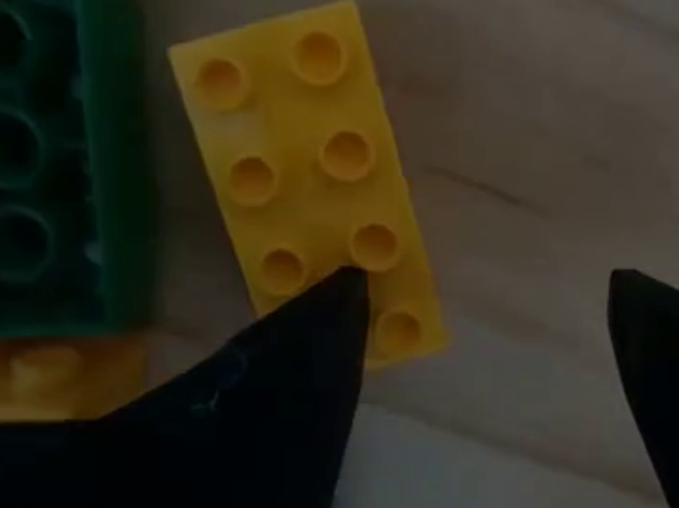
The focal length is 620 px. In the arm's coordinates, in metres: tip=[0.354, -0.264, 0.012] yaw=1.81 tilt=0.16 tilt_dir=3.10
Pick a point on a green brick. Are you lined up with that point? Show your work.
Green brick: pixel (10, 131)
Going straight down, the gripper lands at: (480, 259)
Offset right in the picture ≈ -0.077 m
Offset up in the picture ≈ 0.030 m
Picture right, in the arm's axes = (cos(yaw), sin(yaw)) = (cos(1.81), sin(1.81)) = (-0.237, 0.972)
Picture up, in the arm's axes = (-sin(yaw), cos(yaw)) = (-0.972, -0.237)
Move = offset right * picture right + offset up * picture up = -0.077 * (-0.237, 0.972) + 0.030 * (-0.972, -0.237) = (-0.011, -0.082) m
New position = tip + move = (0.354, -0.264) + (-0.011, -0.082) = (0.343, -0.346) m
Distance to move = sqrt((-0.011)^2 + (-0.082)^2) = 0.083 m
Lined up (within 0.02 m)? 0.083 >= 0.02, so no
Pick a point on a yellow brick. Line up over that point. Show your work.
Yellow brick: pixel (311, 167)
Going straight down, the gripper lands at: (480, 259)
Offset right in the picture ≈ -0.030 m
Offset up in the picture ≈ 0.024 m
Picture right, in the arm's axes = (cos(yaw), sin(yaw)) = (cos(1.81), sin(1.81)) = (-0.237, 0.972)
Picture up, in the arm's axes = (-sin(yaw), cos(yaw)) = (-0.972, -0.237)
Move = offset right * picture right + offset up * picture up = -0.030 * (-0.237, 0.972) + 0.024 * (-0.972, -0.237) = (-0.016, -0.035) m
New position = tip + move = (0.354, -0.264) + (-0.016, -0.035) = (0.338, -0.299) m
Distance to move = sqrt((-0.016)^2 + (-0.035)^2) = 0.038 m
Lined up to begin with (within 0.02 m)? 0.038 >= 0.02, so no
